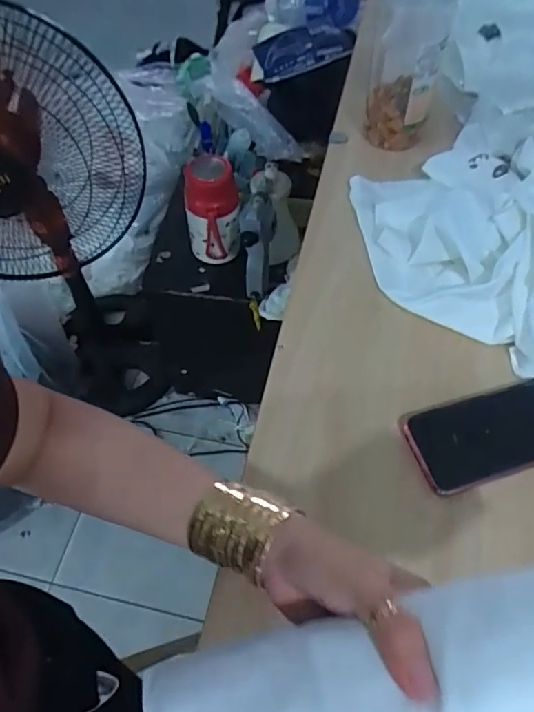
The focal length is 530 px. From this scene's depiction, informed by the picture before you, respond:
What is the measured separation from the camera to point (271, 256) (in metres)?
1.035

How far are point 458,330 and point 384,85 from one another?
355 mm

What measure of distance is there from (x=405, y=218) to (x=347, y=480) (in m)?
0.301

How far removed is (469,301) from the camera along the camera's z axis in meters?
0.527

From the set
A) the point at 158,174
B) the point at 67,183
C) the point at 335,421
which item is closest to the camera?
the point at 335,421

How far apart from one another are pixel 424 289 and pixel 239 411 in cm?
88.3

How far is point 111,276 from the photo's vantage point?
5.047ft

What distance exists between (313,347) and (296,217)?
23.99 inches

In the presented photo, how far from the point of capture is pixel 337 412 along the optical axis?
1.636ft

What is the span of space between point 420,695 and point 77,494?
24.8 centimetres

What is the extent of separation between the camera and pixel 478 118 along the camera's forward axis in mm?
723

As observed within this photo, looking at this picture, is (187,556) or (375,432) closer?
(375,432)

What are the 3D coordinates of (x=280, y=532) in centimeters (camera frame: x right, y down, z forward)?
(0.8, 10.2, 30.6)

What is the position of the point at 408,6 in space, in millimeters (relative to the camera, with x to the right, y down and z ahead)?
(159, -392, 594)

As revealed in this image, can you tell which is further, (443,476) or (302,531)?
(443,476)

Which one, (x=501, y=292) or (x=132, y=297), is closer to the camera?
(x=501, y=292)

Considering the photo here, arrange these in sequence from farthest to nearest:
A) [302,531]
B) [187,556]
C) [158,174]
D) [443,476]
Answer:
[158,174] > [187,556] > [443,476] > [302,531]

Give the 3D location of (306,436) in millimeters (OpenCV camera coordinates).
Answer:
(37, 75, 495)

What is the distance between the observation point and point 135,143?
820 mm

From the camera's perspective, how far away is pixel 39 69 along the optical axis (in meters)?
0.751

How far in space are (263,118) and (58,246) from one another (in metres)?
0.482

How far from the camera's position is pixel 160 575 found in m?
1.182

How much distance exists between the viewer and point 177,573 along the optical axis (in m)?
1.179
